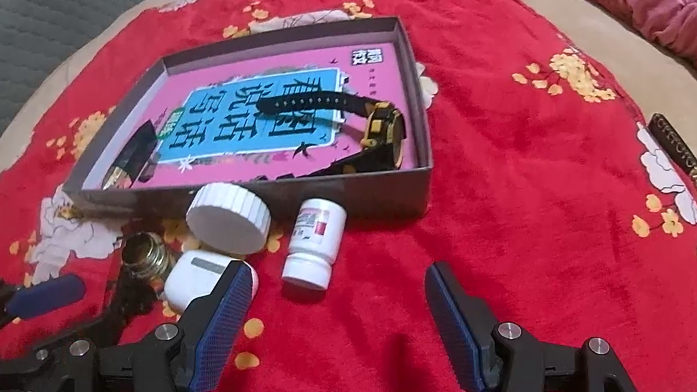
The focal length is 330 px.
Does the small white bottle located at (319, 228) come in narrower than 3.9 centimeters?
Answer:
Yes.
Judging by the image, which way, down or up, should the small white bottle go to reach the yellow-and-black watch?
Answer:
up
